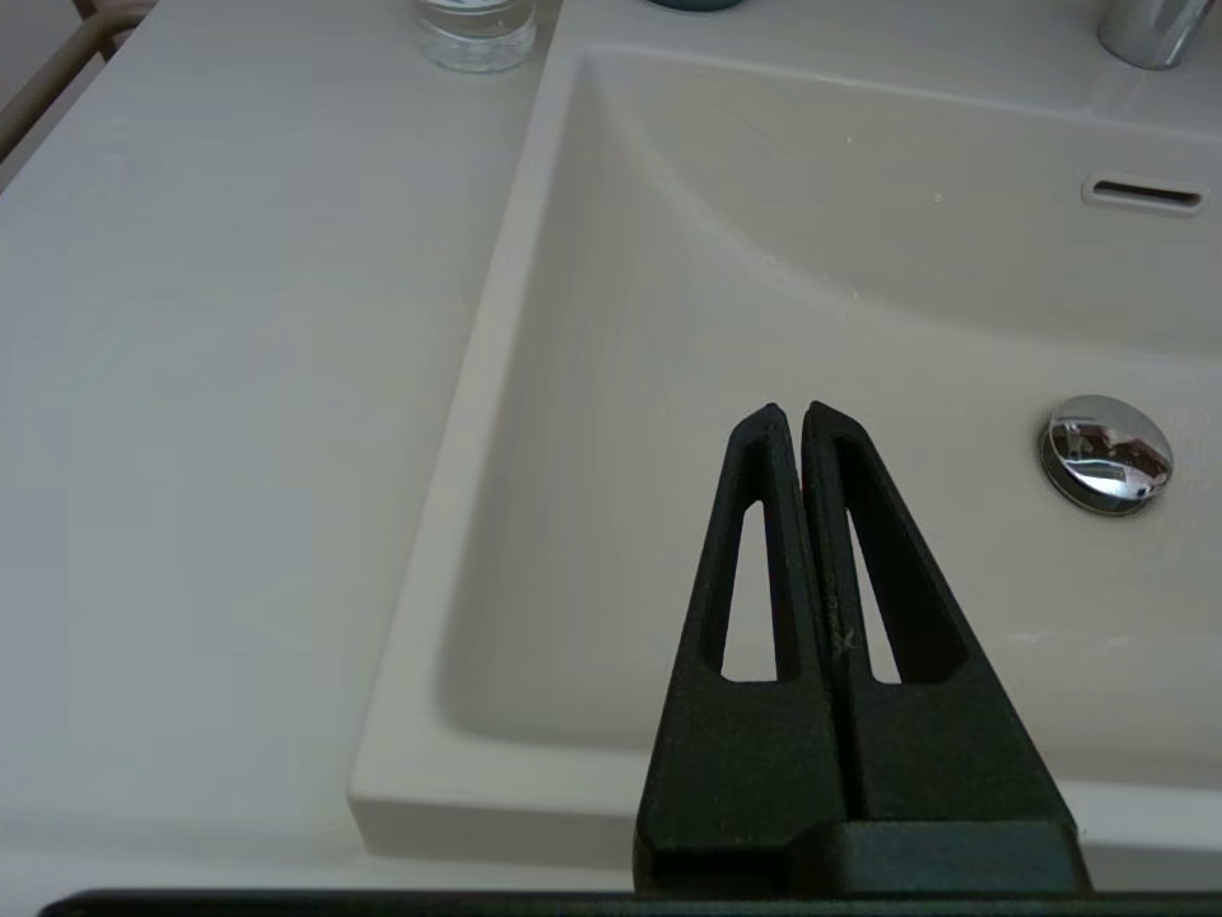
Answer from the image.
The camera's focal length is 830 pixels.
From where the picture was taken, the drain plug is about 43.7 cm away.
The drain plug is roughly 6.8 cm across.
